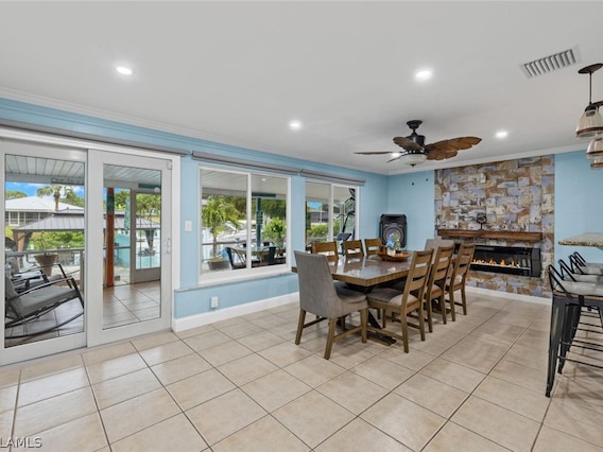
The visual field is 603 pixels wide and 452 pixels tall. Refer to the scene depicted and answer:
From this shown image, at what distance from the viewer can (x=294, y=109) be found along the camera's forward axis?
303 cm

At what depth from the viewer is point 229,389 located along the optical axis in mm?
2383

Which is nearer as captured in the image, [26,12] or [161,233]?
[26,12]

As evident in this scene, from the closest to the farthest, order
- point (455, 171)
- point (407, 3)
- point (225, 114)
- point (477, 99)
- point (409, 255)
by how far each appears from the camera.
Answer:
point (407, 3), point (477, 99), point (225, 114), point (409, 255), point (455, 171)

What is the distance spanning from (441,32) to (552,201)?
4395 millimetres

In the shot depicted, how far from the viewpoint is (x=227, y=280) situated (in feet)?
13.6

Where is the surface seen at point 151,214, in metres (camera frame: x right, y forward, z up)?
(-1.81, 3.61, 0.13)

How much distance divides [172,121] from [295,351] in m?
2.85

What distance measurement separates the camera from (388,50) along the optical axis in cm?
193

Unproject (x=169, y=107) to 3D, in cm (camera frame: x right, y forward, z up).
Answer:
(-131, 297, 117)

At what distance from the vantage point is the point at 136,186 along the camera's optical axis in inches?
137

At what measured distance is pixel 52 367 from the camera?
2.73 metres

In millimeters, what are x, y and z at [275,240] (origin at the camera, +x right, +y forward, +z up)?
(-434, 5007, -242)

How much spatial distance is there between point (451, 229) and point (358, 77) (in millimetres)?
4434

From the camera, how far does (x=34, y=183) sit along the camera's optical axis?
9.38 feet

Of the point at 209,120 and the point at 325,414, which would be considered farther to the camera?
the point at 209,120

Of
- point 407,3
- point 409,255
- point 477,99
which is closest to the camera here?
point 407,3

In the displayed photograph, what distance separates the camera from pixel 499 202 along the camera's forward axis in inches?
205

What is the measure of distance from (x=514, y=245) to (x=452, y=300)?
208cm

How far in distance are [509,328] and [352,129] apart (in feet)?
10.3

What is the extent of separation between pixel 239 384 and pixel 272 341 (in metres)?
0.90

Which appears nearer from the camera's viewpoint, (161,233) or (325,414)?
(325,414)

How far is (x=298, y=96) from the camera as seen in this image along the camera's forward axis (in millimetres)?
2700
